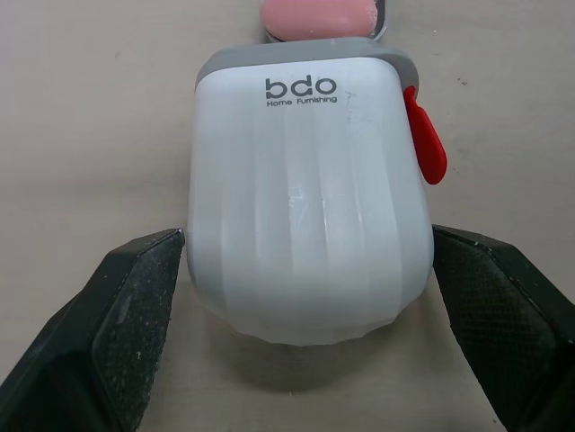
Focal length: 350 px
| the white case lid at pixel [305, 207] grasp width | 57 mm. |
| the white case lid at pixel [305, 207] depth | 80 mm. |
